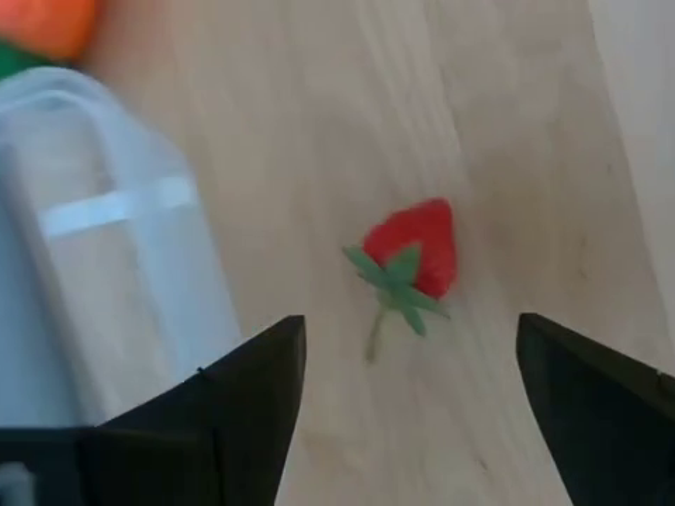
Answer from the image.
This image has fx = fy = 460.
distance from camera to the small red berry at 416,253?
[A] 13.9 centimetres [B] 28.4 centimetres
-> A
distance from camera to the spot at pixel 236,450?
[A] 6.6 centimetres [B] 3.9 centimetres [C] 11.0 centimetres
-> A
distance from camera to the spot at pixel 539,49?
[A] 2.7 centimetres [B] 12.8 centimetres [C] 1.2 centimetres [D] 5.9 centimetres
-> B
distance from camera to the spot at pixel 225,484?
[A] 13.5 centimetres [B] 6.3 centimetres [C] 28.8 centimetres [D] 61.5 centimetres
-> B
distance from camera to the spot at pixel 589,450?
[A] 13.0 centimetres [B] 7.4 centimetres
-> B
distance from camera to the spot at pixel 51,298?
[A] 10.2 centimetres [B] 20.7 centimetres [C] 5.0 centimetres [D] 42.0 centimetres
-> B
